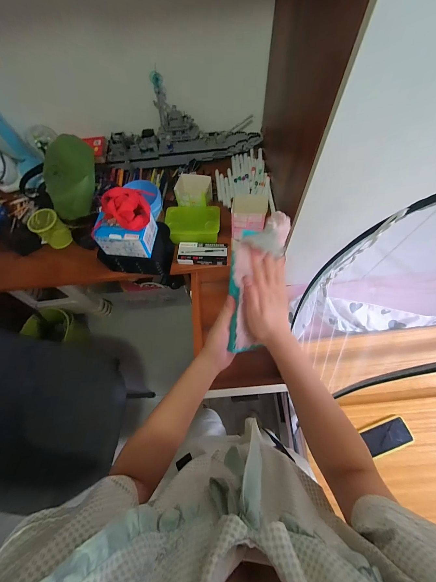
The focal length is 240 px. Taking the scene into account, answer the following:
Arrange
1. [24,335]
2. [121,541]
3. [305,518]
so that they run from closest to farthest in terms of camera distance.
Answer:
[121,541], [305,518], [24,335]

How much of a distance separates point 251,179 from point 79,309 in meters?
1.210

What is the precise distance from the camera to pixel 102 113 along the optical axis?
988 mm

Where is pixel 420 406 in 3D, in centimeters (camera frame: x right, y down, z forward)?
(69.7, 39.7, 81.6)

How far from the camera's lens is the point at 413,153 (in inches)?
23.11

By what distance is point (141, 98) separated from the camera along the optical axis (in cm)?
101.7

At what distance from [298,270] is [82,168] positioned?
0.842 m

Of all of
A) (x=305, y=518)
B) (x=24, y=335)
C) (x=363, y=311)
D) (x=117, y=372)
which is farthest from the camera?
(x=24, y=335)

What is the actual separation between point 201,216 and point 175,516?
2.246 feet

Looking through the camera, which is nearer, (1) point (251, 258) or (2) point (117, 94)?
(1) point (251, 258)

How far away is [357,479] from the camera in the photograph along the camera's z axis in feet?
1.042

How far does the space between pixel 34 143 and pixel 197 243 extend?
696 mm

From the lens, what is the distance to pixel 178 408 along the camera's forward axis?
1.174 ft

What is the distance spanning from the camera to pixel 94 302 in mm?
1406

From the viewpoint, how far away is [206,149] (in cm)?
88.8

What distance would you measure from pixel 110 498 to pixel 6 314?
1.629 meters

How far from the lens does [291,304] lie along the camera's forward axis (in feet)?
2.863

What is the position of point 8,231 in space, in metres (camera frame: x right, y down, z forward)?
(-0.749, -0.214, 0.848)

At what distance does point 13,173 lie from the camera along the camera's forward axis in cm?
88.6

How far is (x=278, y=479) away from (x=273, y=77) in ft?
3.208

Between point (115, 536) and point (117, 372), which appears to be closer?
point (115, 536)

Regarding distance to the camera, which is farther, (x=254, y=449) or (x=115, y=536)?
(x=254, y=449)

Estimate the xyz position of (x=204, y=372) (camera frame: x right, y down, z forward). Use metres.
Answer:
(-0.021, 0.126, 0.365)
